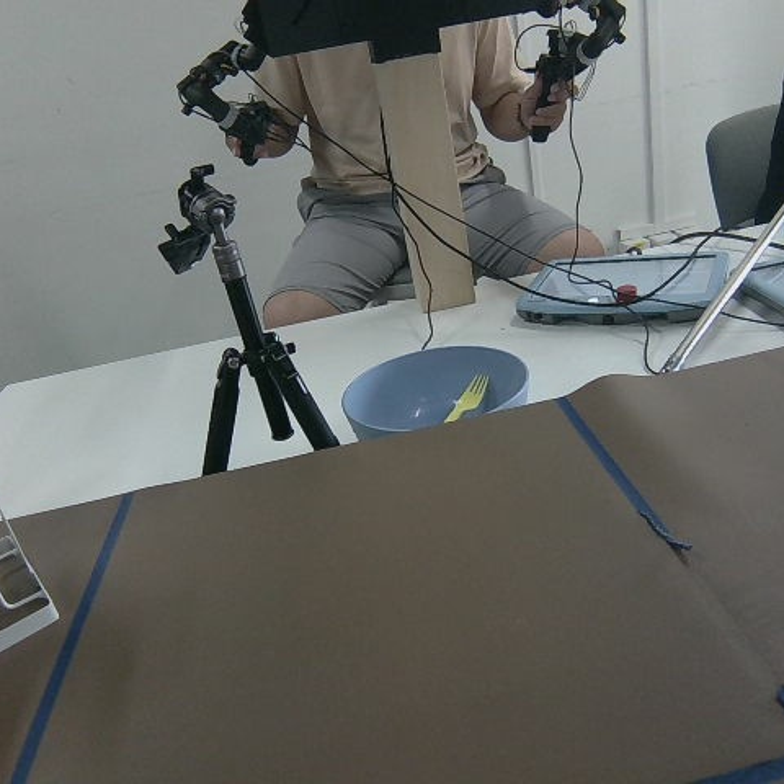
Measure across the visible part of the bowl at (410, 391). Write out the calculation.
Real span ≈ 19.7 cm
Edge pixels: (343, 408), (524, 365)
Span in pixels = √((524 − 343)² + (408 − 365)²) = 186 px
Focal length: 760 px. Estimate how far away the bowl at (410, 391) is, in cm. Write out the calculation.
Depth = focal length × real span / span in pixels = 760 × 19.7 / 186 = 80.5 cm
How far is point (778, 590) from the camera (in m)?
0.445
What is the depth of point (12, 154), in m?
2.222
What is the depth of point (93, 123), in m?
2.229
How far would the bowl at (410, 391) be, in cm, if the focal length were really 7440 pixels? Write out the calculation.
Depth = focal length × real span / span in pixels = 7440 × 19.7 / 186 = 788.0 cm
